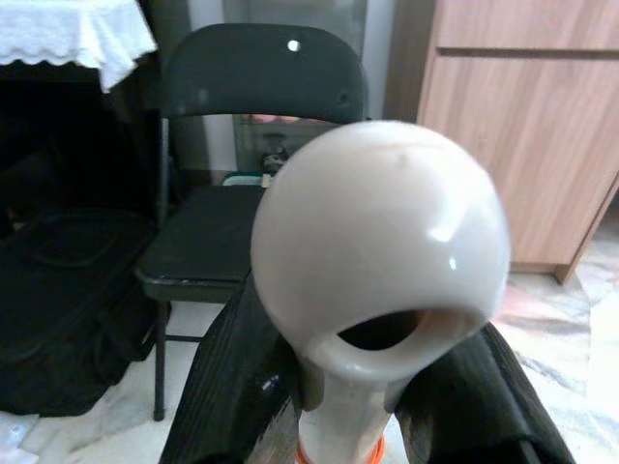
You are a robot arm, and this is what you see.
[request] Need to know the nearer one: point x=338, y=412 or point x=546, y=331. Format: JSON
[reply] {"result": "point x=338, y=412"}
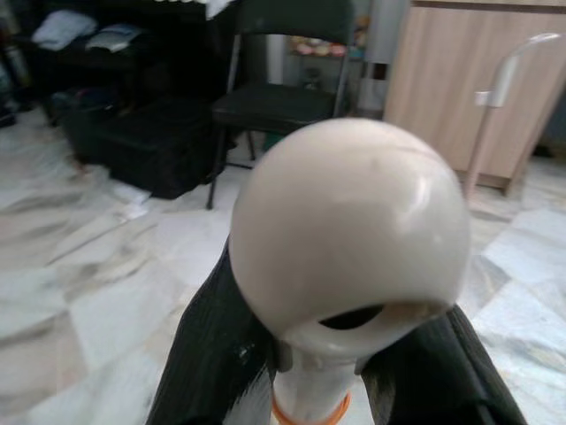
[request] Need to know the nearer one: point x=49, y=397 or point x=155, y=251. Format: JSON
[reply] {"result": "point x=49, y=397"}
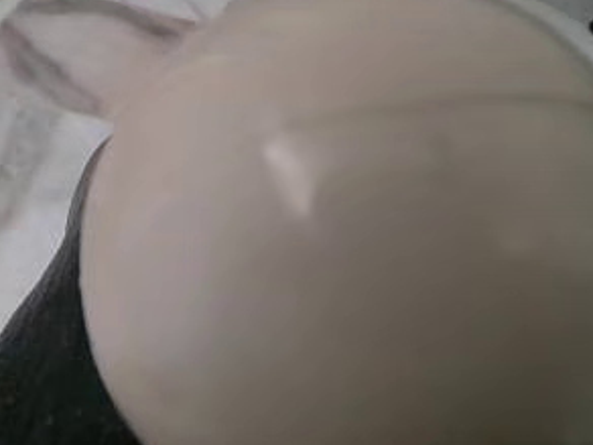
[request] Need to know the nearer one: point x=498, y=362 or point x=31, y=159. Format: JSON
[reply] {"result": "point x=498, y=362"}
